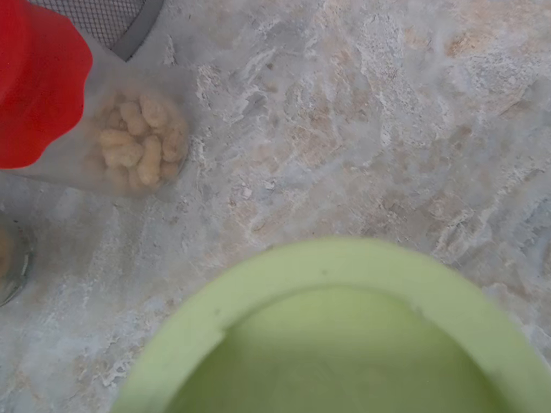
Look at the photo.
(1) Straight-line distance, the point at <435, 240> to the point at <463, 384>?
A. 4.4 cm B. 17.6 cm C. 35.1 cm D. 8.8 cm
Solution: B. 17.6 cm
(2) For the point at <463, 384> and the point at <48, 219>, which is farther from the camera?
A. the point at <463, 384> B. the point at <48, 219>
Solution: B. the point at <48, 219>
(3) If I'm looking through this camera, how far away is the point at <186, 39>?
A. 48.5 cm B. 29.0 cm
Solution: B. 29.0 cm
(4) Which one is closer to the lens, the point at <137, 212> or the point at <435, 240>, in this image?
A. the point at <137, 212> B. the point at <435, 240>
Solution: B. the point at <435, 240>
